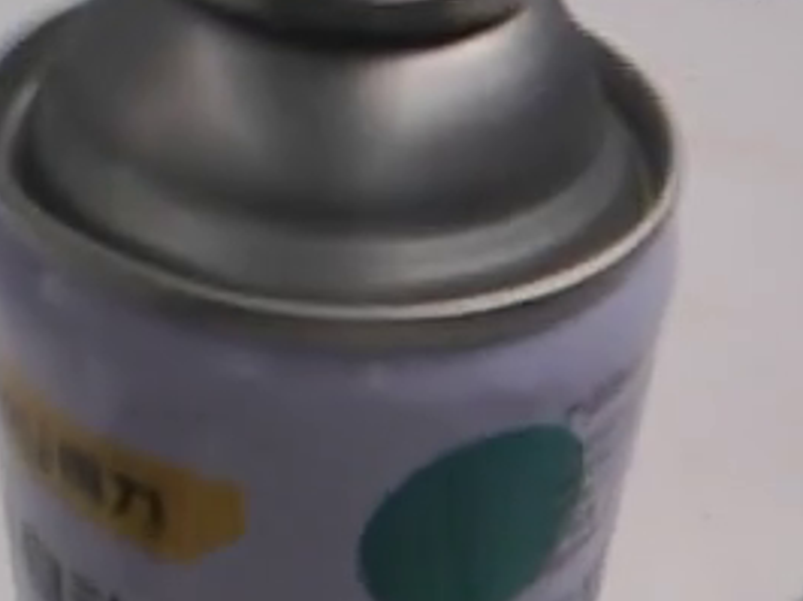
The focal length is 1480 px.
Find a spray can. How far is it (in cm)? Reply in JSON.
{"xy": [321, 209], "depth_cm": 10.5}
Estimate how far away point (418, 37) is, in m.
0.105
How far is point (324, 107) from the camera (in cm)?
10.5
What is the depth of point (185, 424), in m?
0.108
